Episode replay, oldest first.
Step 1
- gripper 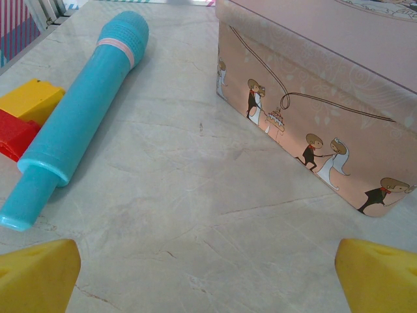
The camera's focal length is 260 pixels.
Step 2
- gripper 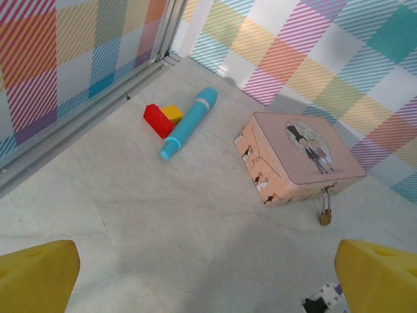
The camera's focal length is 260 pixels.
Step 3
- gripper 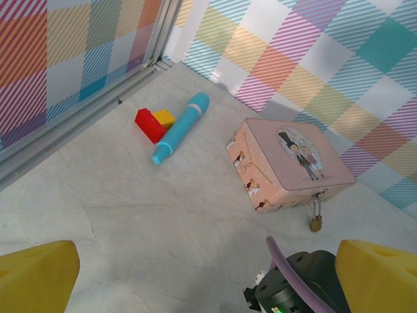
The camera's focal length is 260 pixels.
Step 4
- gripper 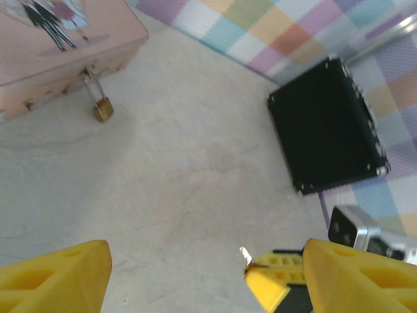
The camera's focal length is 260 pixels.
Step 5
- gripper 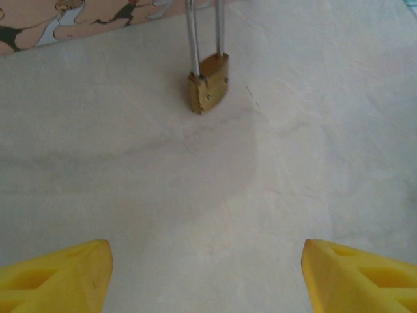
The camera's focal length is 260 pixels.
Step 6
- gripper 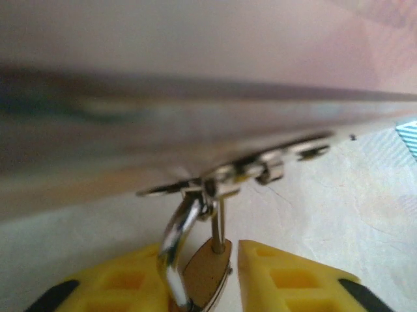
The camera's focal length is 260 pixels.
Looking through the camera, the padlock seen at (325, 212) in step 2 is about 521 millimeters away.
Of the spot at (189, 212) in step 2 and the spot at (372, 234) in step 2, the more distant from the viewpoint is the spot at (372, 234) in step 2.
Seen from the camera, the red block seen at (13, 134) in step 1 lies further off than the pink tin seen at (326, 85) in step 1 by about 29 millimeters.
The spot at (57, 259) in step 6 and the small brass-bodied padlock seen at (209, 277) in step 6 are 48 millimeters apart.
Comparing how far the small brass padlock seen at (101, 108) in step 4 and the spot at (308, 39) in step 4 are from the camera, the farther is the spot at (308, 39) in step 4.
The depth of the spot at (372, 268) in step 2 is 75 millimeters.
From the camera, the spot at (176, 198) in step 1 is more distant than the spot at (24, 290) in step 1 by 106 millimeters.
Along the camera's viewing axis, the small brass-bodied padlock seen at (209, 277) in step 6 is 86 millimeters out.
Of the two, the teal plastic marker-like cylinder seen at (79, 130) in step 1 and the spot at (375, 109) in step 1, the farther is the teal plastic marker-like cylinder seen at (79, 130) in step 1.
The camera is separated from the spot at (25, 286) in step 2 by 67 millimeters.
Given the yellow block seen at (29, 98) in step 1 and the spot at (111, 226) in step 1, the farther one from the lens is the yellow block seen at (29, 98) in step 1.
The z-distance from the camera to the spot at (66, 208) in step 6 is 82 millimeters.
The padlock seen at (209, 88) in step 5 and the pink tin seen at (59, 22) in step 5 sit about 77 millimeters from each other.
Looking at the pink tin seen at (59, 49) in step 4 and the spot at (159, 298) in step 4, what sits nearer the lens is the pink tin seen at (59, 49) in step 4.
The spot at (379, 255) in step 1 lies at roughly 75 millimeters from the camera.
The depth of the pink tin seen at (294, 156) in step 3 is 516 millimeters.
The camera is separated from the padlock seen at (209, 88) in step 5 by 146 millimeters.
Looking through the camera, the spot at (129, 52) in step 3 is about 610 millimeters away.
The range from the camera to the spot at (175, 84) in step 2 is 616 millimeters.
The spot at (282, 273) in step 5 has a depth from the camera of 194 millimeters.
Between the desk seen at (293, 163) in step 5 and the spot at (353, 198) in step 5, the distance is 97 millimeters.
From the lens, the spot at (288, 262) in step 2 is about 436 millimeters away.
